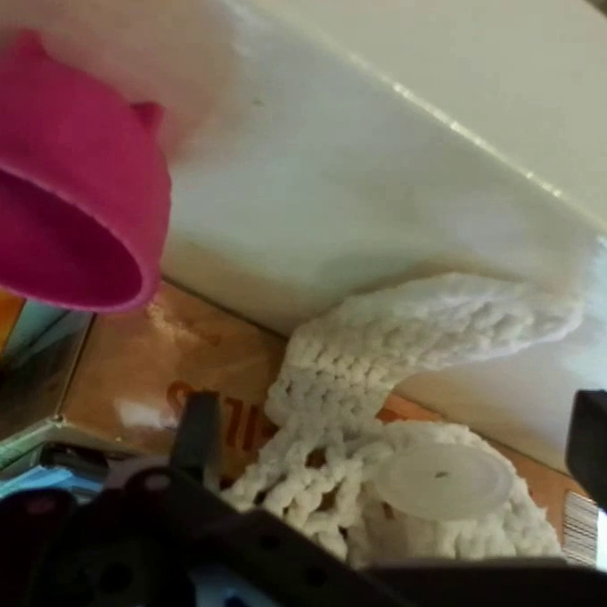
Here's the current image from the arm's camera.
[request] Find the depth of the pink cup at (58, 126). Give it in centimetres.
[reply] About 11.6 cm from the camera.
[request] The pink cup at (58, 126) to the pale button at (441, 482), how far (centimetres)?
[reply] About 12.6 cm apart.
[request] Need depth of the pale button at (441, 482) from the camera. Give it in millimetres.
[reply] Roughly 173 mm.
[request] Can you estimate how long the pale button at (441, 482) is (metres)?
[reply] It comes to about 0.036 m.
